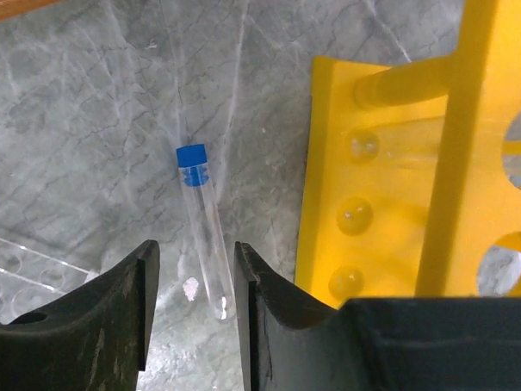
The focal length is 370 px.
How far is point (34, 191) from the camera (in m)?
0.161
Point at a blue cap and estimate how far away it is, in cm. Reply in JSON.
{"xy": [192, 152], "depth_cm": 15.8}
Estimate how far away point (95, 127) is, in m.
0.160
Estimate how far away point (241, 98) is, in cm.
16.8
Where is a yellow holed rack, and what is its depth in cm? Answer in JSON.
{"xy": [412, 201], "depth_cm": 17.1}
